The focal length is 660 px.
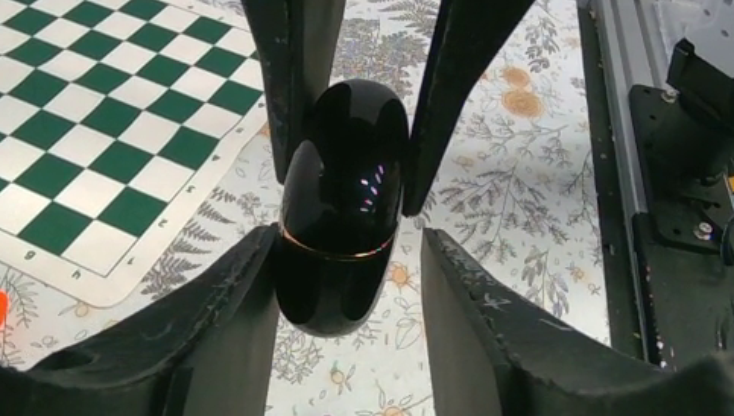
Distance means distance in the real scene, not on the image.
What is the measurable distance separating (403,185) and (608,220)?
438mm

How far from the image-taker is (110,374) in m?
0.068

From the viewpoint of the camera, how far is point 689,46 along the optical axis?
0.472 m

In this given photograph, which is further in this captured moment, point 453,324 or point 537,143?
point 537,143

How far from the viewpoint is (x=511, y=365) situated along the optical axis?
0.074 metres

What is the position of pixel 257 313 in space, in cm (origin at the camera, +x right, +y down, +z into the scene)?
(-1.9, 1.8, 11.4)

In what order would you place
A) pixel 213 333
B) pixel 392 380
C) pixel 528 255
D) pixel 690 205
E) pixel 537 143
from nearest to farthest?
pixel 213 333 → pixel 392 380 → pixel 528 255 → pixel 690 205 → pixel 537 143

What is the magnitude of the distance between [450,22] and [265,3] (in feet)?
0.109

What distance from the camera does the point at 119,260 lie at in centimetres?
44.8

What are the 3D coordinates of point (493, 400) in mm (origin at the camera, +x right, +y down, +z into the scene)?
(13, 20, 71)

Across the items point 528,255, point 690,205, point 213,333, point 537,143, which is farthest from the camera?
point 537,143

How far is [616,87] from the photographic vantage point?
2.138 feet

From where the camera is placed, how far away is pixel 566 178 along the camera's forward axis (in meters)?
0.557

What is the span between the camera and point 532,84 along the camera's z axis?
0.639 m

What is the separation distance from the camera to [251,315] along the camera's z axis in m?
0.109

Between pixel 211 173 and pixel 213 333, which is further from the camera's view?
pixel 211 173

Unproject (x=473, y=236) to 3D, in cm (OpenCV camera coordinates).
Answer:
(8.1, 2.1, 50.3)

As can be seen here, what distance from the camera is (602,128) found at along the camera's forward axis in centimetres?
62.6

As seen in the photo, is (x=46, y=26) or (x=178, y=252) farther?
(x=46, y=26)

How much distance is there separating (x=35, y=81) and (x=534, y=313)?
565mm

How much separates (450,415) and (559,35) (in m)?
0.668

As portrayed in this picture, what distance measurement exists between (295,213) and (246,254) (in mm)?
13

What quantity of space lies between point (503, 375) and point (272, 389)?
35.5cm
